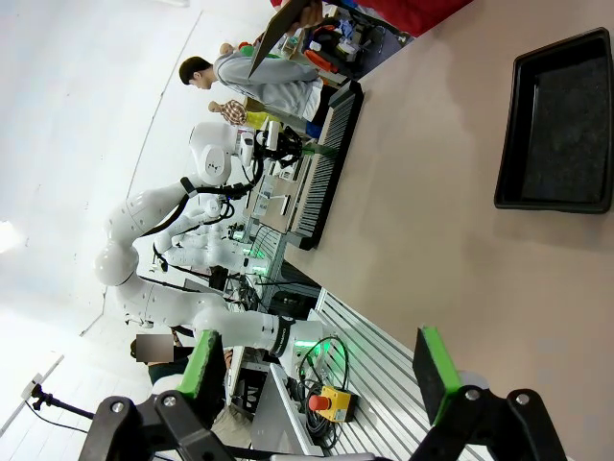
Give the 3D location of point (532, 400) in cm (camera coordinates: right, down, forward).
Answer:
(6.7, 4.9, 7.9)

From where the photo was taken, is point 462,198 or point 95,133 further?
point 95,133

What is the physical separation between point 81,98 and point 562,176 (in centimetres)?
554.8

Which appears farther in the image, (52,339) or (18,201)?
(18,201)

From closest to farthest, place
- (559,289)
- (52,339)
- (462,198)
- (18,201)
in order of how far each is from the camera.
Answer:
(559,289) < (462,198) < (52,339) < (18,201)

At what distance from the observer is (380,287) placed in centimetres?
55.5

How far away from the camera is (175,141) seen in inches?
179.37

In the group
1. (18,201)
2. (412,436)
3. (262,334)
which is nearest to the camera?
(412,436)

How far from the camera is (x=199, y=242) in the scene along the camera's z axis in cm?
221.4

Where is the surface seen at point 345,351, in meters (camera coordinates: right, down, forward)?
(0.102, 0.304, 0.892)

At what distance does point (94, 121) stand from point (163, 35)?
5.307ft

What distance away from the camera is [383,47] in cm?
352.9

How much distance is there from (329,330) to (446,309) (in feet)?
2.189

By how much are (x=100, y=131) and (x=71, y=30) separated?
184.3cm

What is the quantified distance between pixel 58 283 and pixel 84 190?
5.110ft

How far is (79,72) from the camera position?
12.796 feet

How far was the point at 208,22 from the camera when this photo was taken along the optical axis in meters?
4.282

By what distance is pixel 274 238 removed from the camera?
2274mm

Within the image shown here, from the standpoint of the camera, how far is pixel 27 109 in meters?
3.732

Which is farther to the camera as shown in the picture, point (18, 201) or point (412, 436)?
point (18, 201)

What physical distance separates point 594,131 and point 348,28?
4.432 m

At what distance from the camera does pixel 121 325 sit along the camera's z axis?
469.2 centimetres

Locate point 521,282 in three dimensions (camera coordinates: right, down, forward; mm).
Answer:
(210, 44, 294)
